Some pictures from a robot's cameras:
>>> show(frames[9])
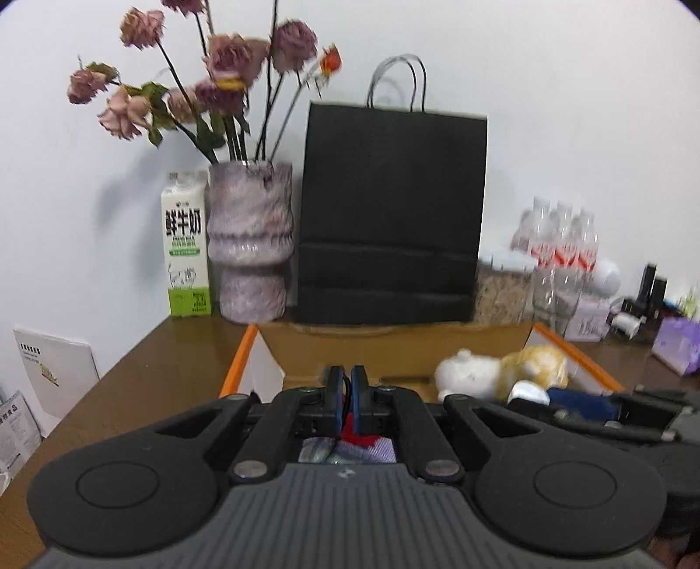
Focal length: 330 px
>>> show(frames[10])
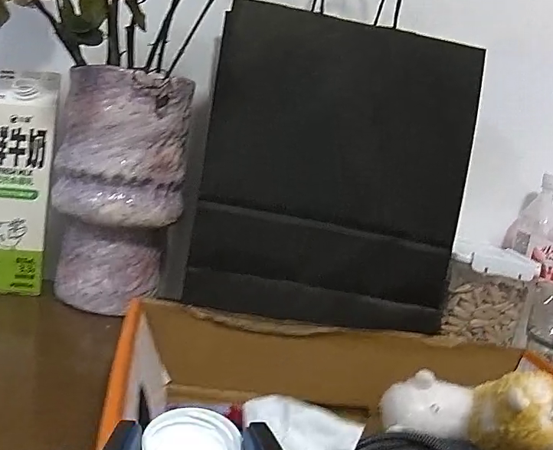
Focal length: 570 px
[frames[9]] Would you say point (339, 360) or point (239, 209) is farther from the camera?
point (239, 209)

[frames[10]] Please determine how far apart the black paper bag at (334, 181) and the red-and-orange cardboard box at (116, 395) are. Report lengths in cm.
34.8 cm

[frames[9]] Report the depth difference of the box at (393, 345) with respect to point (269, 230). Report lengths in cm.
-9.6 cm

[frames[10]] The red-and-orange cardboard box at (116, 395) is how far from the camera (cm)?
25.1 cm

